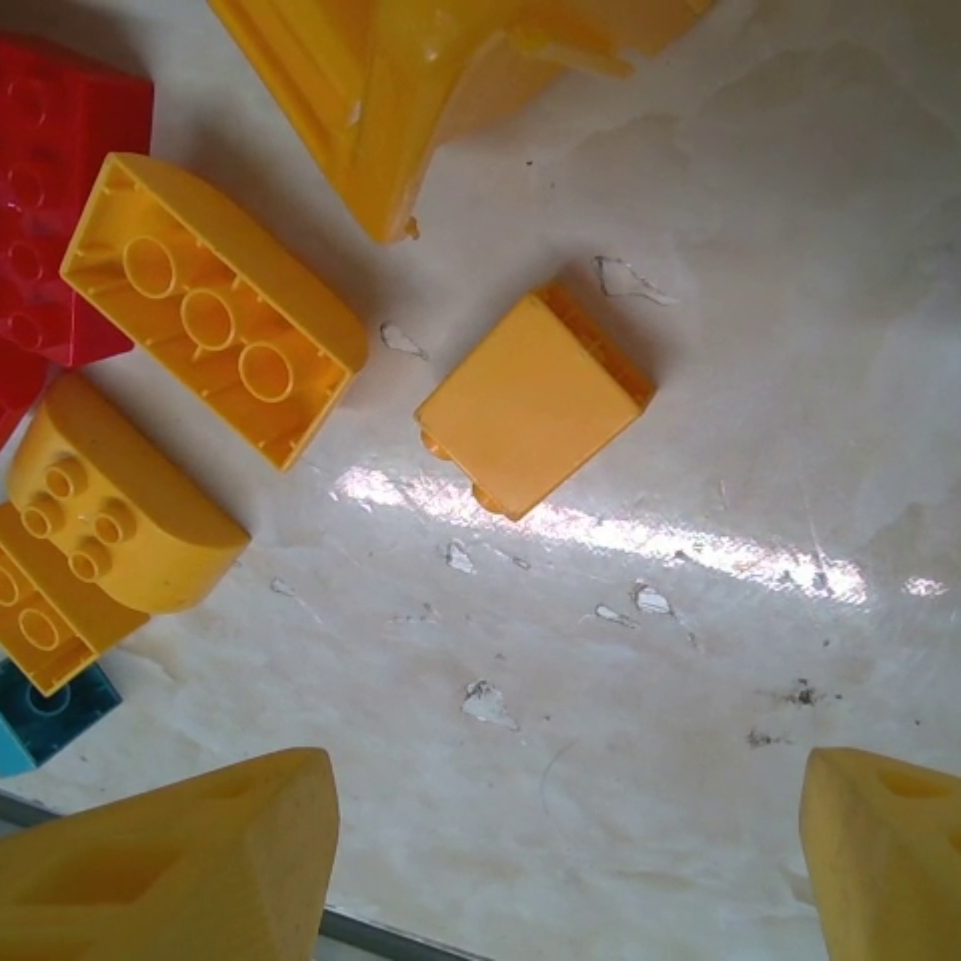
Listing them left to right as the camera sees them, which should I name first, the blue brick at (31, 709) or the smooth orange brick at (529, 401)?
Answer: the blue brick
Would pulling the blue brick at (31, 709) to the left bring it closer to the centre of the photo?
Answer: no
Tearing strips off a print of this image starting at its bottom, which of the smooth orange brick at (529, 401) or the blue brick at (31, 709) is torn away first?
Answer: the blue brick
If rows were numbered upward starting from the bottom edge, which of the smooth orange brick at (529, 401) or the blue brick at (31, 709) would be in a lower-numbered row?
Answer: the blue brick
